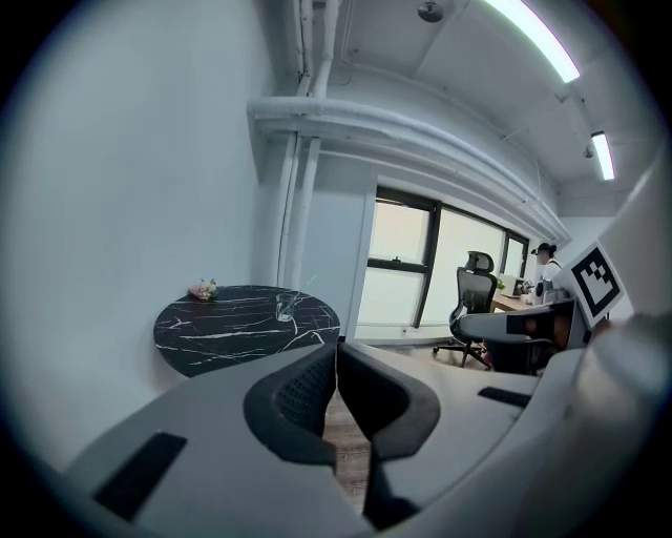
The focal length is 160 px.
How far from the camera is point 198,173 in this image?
62.8 centimetres

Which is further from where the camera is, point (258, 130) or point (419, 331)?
point (419, 331)

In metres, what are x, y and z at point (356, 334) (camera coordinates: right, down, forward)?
(0.250, 0.817, 1.804)

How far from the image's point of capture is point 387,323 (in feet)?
6.818

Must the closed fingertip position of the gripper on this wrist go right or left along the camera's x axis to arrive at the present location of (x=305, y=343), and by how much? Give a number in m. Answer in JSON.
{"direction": "left", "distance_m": 0.114}

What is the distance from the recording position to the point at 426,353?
64.38 inches

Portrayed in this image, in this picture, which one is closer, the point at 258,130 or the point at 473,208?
the point at 258,130

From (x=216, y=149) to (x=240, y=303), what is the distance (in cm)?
93.4

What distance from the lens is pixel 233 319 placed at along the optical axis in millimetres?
594

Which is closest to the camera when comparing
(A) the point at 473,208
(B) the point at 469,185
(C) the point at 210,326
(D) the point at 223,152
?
(C) the point at 210,326

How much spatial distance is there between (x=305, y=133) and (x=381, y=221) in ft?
4.206

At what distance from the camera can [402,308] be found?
6.775 ft

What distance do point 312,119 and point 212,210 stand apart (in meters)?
1.073

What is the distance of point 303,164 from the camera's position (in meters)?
1.312

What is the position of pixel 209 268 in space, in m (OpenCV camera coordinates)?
(-0.823, 0.014, 0.880)

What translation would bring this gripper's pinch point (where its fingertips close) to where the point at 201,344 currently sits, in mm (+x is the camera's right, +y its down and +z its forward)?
(-456, 206, 295)

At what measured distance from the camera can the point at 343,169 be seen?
1483 millimetres

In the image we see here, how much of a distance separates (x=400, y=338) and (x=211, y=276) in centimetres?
203.3

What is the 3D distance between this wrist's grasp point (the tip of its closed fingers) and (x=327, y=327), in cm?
57.9

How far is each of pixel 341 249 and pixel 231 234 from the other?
100.8 centimetres

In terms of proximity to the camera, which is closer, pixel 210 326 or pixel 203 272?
pixel 210 326

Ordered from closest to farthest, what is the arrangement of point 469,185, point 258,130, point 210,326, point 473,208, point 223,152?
point 210,326
point 223,152
point 258,130
point 469,185
point 473,208

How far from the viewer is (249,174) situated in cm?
117.5

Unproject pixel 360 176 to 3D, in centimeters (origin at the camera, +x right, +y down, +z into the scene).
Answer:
(25.9, -93.6, 150.4)

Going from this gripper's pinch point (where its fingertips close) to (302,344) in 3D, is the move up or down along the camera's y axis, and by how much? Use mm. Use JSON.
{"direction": "down", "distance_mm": 215}

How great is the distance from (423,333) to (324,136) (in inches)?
101.17

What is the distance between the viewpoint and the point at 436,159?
1.219m
